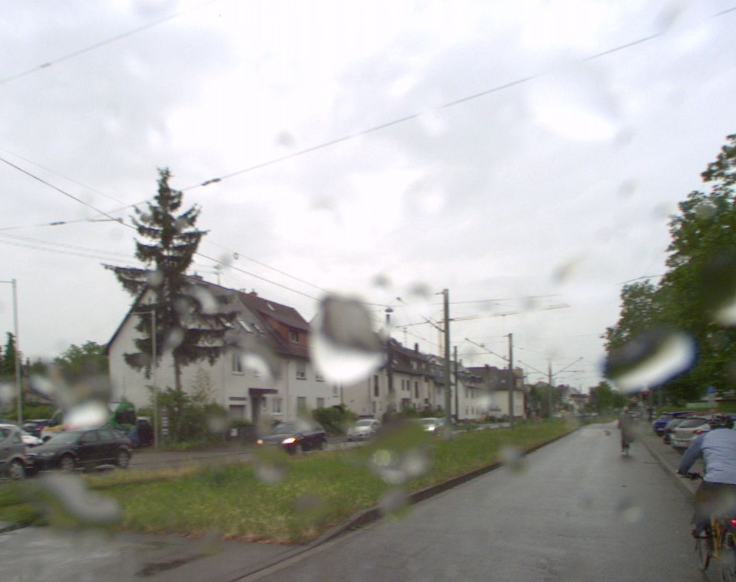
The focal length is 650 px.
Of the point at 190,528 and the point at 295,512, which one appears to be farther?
the point at 295,512

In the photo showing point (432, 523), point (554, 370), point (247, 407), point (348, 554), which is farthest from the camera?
point (554, 370)

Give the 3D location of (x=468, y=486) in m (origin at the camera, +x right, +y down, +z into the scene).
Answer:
(2.06, 4.01, 13.60)

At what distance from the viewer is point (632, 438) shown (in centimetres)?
2573

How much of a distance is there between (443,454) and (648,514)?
9448 mm

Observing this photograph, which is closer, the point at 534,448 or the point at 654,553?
the point at 654,553

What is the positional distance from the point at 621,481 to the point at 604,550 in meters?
8.72

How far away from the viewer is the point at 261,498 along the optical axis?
8.76 meters

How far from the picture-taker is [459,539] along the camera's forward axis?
779cm

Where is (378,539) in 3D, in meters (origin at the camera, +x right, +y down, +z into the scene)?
(0.13, 2.93, 7.58)

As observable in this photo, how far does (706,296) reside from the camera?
35060 mm

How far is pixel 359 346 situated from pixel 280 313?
47.8ft

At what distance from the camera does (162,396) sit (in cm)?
3587

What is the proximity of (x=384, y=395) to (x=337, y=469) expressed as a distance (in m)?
58.7

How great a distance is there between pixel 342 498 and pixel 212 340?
28.5 meters

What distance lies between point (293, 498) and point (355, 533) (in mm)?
1532

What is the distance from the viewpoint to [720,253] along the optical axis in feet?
99.7

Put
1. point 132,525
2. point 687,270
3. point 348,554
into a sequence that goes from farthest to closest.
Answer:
point 687,270 → point 132,525 → point 348,554

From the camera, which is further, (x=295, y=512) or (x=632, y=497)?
(x=632, y=497)

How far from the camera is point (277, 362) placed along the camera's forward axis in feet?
163

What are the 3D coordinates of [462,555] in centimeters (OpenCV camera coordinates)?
(102, 282, 694)

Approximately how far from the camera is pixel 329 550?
691 cm

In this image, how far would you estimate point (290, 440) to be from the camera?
86.9ft
